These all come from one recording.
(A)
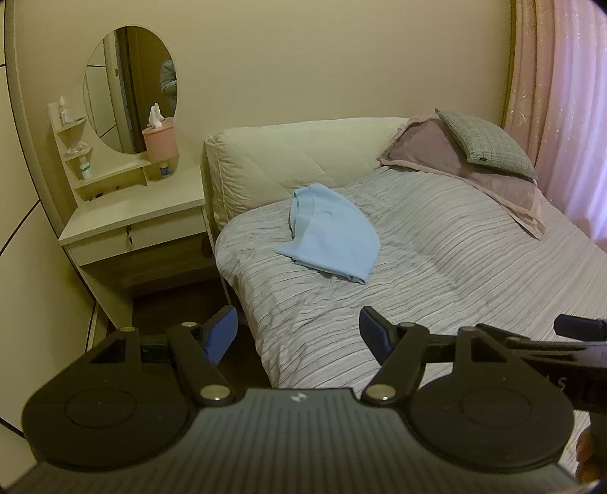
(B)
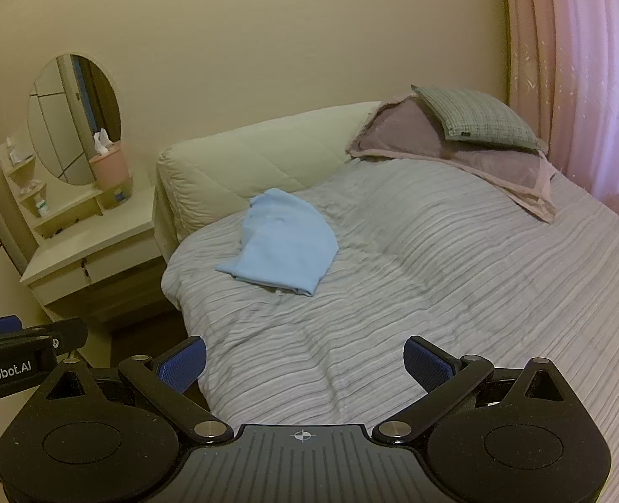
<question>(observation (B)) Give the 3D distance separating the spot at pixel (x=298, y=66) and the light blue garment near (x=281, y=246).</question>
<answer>767 mm.</answer>
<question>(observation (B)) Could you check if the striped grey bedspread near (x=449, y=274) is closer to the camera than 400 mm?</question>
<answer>No.</answer>
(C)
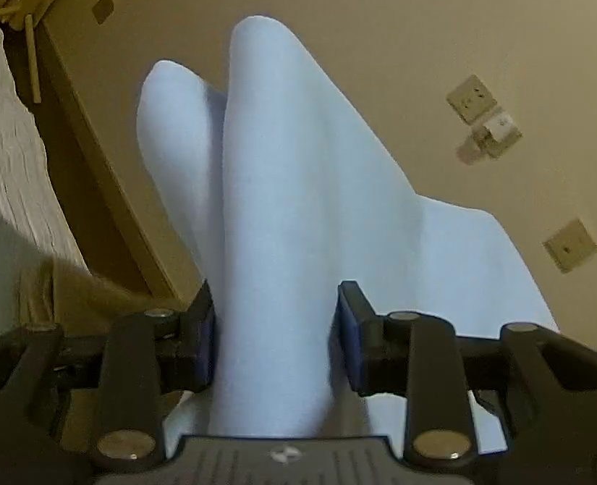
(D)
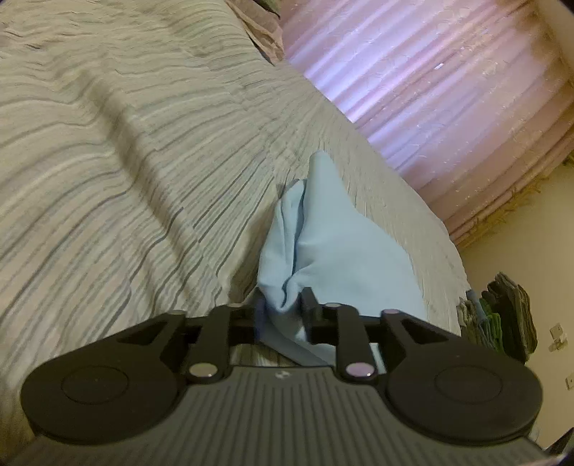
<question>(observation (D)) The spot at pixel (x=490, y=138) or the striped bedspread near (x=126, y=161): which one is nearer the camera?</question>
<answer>The striped bedspread near (x=126, y=161).</answer>
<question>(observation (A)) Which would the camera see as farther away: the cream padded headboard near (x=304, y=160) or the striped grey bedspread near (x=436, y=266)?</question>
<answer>The cream padded headboard.</answer>
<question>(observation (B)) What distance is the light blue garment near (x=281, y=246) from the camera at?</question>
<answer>768 mm.</answer>
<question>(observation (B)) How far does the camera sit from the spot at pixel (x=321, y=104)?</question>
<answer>1173 mm.</answer>
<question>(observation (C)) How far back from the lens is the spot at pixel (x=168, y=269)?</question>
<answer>1632 mm.</answer>
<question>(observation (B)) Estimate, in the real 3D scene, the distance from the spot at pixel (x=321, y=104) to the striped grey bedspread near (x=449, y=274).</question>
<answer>857 mm.</answer>
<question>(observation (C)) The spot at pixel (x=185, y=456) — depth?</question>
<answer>65 mm.</answer>
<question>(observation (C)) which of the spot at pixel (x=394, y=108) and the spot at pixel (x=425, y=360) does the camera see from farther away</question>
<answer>The spot at pixel (x=394, y=108).</answer>
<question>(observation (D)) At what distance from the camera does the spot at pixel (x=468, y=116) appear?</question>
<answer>1357 mm.</answer>
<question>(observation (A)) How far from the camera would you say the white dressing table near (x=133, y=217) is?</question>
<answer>822 mm.</answer>
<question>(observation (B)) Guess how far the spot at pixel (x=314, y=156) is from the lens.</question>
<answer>1164 mm.</answer>
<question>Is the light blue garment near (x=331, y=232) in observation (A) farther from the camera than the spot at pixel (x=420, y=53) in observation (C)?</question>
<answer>No.</answer>
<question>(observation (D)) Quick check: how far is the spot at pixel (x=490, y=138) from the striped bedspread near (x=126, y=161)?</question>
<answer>2091 mm.</answer>
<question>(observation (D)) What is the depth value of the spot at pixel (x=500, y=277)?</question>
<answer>712 mm.</answer>
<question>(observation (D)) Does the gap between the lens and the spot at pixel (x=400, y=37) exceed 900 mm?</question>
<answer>Yes.</answer>
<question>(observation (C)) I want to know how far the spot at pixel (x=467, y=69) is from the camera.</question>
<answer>1126 mm.</answer>
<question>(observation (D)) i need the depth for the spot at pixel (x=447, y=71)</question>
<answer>1258 mm.</answer>
